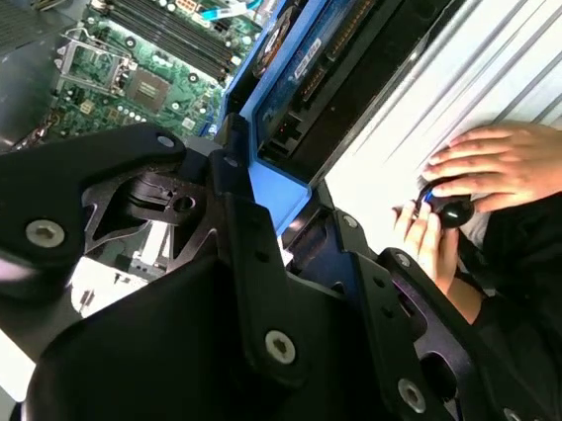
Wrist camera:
Edge to edge, the processor chip at (147, 90) spans 4 centimeters.
In this image, the depth of the processor chip at (147, 90) is roughly 44 centimeters.
